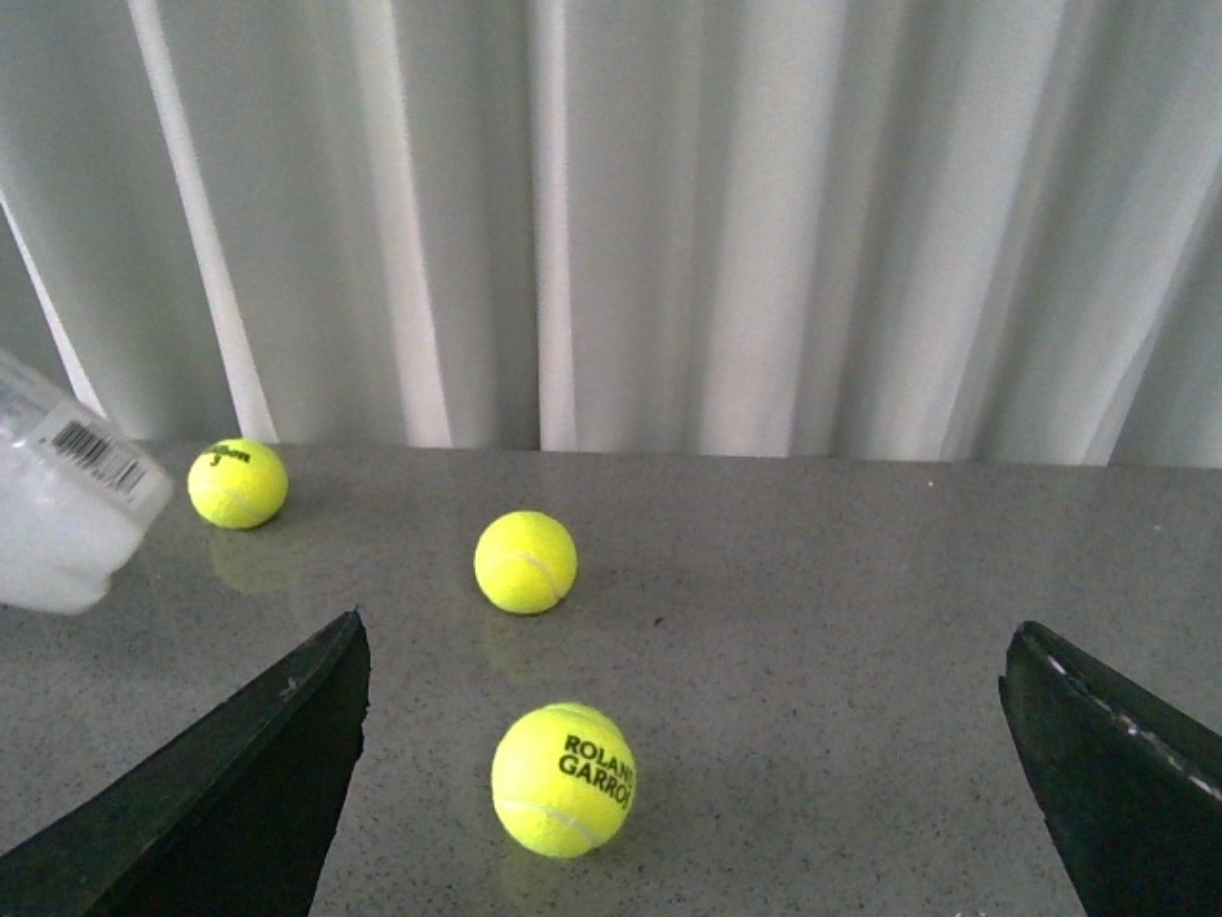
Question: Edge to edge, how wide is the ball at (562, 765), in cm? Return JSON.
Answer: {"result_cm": 6.5}

